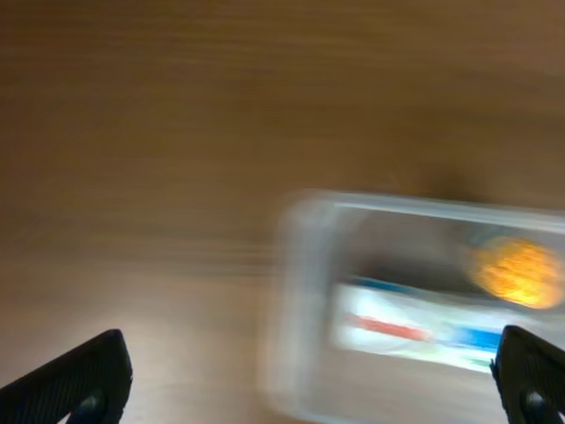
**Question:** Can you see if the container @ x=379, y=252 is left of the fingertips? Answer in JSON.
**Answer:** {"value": false}

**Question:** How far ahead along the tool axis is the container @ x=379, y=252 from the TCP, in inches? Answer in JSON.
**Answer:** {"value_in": 7.3}

